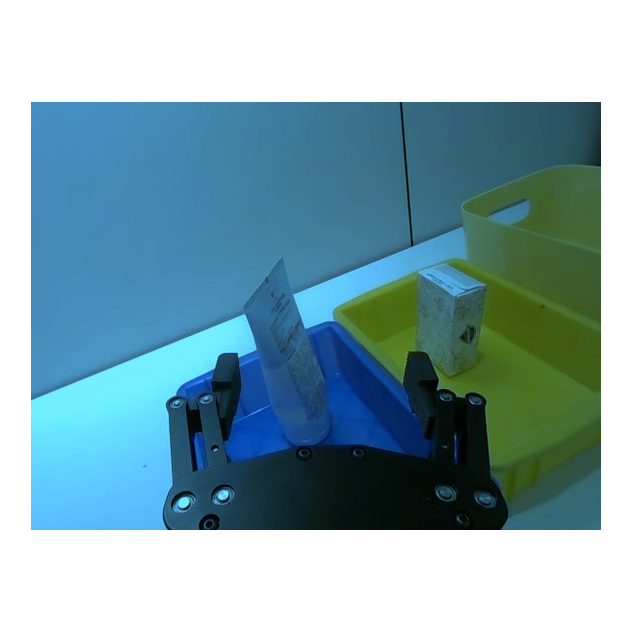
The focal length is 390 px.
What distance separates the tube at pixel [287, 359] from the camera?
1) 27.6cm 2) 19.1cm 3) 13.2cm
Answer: 1)
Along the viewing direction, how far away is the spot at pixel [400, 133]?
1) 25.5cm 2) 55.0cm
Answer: 2)
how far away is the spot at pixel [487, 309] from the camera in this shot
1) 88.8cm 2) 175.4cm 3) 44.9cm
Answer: 3)
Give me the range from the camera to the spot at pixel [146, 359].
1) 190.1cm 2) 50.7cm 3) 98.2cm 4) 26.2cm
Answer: 2)
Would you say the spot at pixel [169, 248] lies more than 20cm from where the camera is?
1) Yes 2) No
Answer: 1)
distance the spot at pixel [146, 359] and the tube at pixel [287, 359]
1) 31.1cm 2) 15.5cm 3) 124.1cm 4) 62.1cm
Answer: 1)
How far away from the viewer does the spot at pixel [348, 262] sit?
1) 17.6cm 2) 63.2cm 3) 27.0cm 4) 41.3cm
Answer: 2)
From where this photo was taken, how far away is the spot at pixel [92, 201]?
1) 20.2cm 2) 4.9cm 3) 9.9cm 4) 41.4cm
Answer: 4)
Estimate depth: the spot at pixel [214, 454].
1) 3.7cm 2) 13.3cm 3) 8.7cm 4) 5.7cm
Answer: 2)
